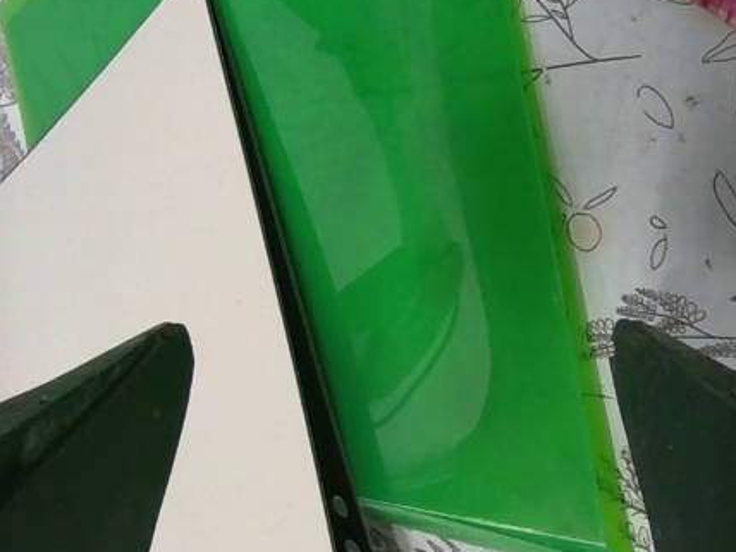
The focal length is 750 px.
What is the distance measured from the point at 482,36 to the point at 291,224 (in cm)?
9.8

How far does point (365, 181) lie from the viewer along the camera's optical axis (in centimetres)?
22.0

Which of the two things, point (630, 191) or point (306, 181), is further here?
point (306, 181)

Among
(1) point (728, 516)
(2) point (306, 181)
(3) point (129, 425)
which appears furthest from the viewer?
(2) point (306, 181)

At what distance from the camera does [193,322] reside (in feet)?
0.924

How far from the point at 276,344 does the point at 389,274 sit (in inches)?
1.90

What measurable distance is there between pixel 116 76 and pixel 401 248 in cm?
16.5

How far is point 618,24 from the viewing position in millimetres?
153

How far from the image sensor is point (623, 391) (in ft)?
0.467

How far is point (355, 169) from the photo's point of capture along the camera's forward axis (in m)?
0.222

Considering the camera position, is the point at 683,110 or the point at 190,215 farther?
the point at 190,215

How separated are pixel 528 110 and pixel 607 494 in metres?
0.096

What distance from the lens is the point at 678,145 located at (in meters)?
0.150

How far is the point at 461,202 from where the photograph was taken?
7.68 inches

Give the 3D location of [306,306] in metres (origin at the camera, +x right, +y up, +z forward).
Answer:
(-0.020, -0.010, 0.254)

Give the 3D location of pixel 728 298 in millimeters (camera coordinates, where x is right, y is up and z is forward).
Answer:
(75, -5, 151)

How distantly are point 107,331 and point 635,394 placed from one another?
26.4 centimetres

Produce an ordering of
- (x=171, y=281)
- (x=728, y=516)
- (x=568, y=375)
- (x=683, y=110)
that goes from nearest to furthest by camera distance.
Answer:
1. (x=728, y=516)
2. (x=683, y=110)
3. (x=568, y=375)
4. (x=171, y=281)

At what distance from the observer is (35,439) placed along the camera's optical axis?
0.298 feet

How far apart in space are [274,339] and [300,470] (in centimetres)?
4.2

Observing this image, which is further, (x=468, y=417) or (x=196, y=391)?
(x=196, y=391)

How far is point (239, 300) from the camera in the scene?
0.841 ft

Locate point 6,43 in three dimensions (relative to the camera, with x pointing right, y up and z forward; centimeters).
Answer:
(-19.4, 12.5, 40.2)
